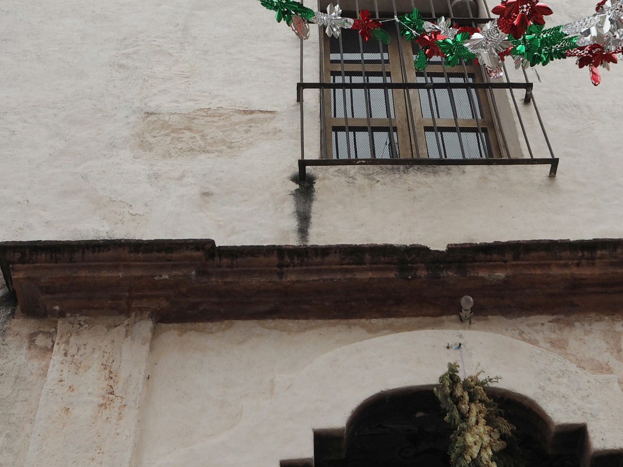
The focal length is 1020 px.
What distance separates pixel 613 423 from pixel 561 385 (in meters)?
0.26

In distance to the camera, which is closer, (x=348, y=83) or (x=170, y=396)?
(x=170, y=396)

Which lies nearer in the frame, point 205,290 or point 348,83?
point 205,290

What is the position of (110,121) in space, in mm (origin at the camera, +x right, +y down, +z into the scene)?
(-1075, -604, 5526)

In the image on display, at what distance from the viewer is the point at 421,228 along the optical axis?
4888 mm

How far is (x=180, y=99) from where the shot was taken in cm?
565

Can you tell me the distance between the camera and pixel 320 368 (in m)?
4.34

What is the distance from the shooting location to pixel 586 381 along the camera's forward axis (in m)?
4.27

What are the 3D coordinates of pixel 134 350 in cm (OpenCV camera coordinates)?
(-75, 49, 443)

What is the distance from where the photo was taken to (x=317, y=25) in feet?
20.0

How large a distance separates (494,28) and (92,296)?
2.24 m

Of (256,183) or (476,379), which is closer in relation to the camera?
(476,379)

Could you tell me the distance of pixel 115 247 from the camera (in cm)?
442

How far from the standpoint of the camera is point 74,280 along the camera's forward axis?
14.6 ft

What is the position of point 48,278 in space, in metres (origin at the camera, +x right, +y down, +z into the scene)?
(-1.11, 0.19, 4.45)

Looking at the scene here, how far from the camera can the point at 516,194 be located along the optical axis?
16.6ft

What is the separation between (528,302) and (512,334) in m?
0.16

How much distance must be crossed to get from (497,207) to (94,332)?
1979 millimetres

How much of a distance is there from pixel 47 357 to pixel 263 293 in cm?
95

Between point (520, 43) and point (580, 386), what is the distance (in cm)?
166

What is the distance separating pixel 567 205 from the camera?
16.5 ft
